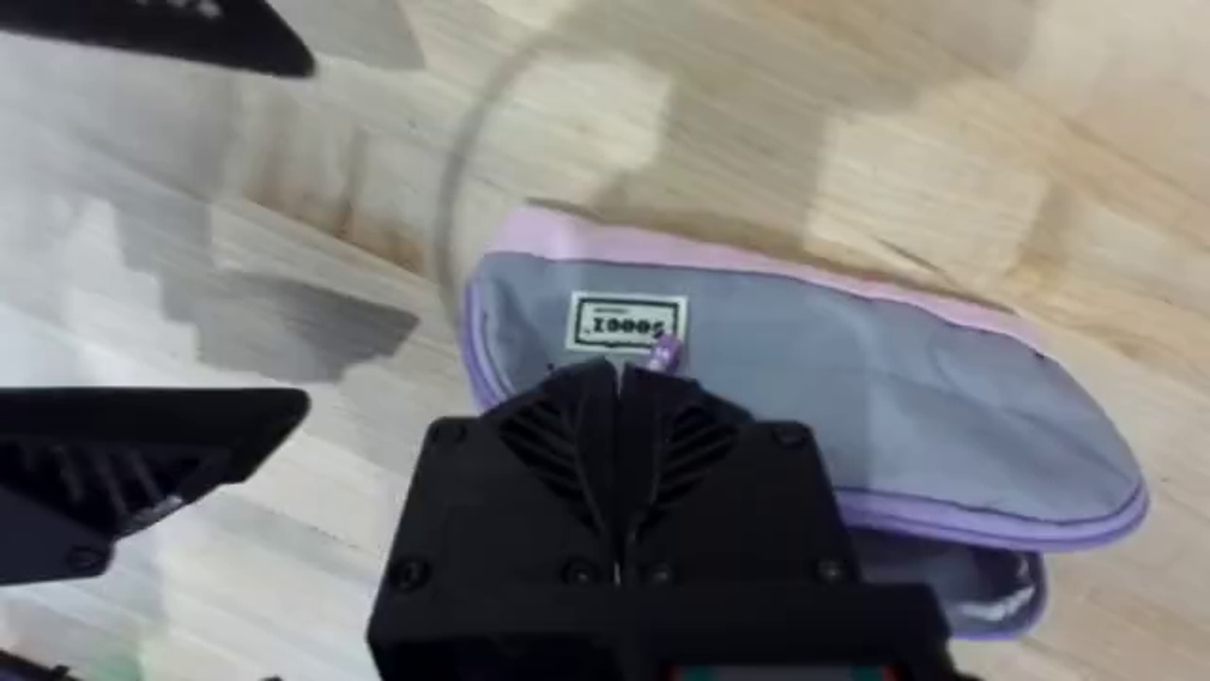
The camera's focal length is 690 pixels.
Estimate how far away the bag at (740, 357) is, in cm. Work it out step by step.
True size ≈ 21.9 cm
Edge pixels: (498, 242), (1116, 537)
Size in pixels = √((1116 − 498)² + (537 − 242)²) = 685 px
Distance = focal length × true size ÷ size in pixels = 690 × 21.9 ÷ 685 = 22.1 cm
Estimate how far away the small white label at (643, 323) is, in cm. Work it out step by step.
True size ≈ 3.9 cm
Edge pixels: (570, 320), (687, 325)
Size in pixels = √((687 − 570)² + (325 − 320)²) = 117 px
Distance = focal length × true size ÷ size in pixels = 690 × 3.9 ÷ 117 = 23.0 cm
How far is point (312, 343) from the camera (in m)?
0.30
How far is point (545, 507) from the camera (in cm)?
12.4
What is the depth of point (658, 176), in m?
0.27
